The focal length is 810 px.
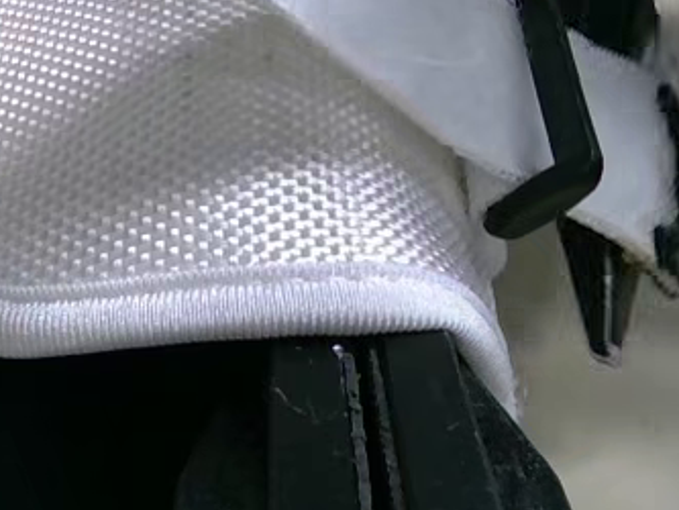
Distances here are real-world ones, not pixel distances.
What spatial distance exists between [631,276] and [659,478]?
3.0 centimetres

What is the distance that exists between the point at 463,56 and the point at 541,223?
21 mm

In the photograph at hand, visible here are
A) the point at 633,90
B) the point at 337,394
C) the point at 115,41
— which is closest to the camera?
the point at 337,394

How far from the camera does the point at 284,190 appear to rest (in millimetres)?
75

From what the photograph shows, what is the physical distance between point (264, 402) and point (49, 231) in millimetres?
29

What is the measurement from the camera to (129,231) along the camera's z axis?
76 millimetres

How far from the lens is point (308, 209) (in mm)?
75

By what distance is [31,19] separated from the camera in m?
0.095

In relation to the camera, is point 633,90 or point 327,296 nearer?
point 327,296

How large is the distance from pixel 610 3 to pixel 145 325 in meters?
0.100

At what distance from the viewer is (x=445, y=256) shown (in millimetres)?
79

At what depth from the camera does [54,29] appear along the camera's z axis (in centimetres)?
9.2

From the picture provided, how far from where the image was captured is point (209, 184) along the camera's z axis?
0.251 feet

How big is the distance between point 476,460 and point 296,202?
0.091ft

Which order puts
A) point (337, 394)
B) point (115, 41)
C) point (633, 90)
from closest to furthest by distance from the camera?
1. point (337, 394)
2. point (115, 41)
3. point (633, 90)

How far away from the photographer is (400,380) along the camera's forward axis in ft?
0.222

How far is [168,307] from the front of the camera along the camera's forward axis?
0.071 metres

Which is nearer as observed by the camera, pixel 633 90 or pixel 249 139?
pixel 249 139

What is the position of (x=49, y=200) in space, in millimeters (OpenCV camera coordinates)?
(-30, -6, 80)

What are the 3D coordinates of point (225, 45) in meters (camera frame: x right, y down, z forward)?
(-0.012, -0.022, 0.083)

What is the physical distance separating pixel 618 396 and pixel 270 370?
79 mm

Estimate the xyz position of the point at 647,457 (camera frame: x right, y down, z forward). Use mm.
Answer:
(45, 30, 123)

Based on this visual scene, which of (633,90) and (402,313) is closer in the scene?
(402,313)
